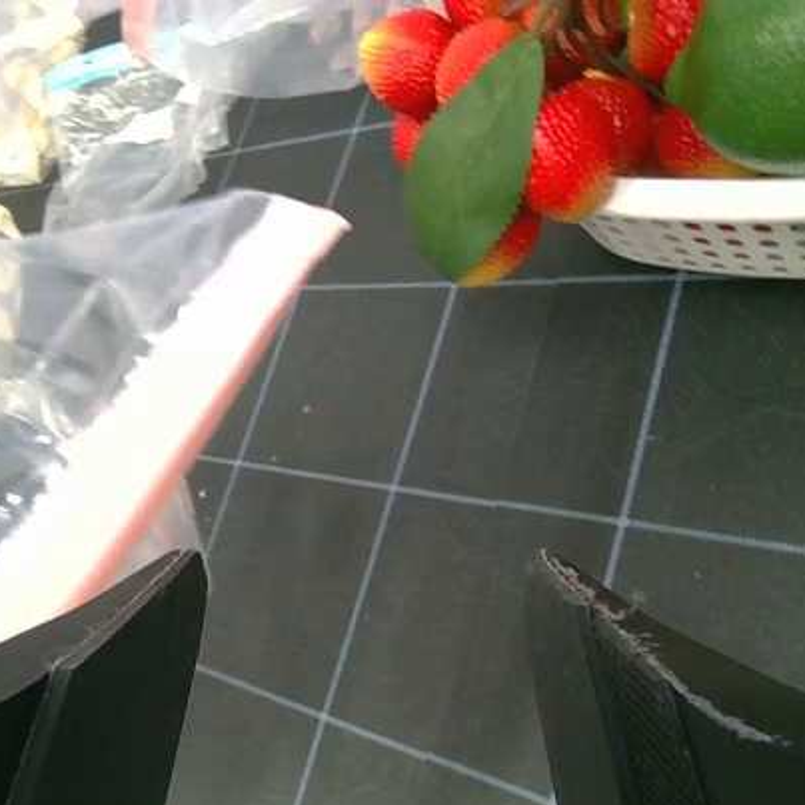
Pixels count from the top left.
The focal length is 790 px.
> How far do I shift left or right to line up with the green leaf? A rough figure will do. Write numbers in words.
Three centimetres right.
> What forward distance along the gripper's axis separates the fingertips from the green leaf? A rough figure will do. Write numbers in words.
Fifteen centimetres.
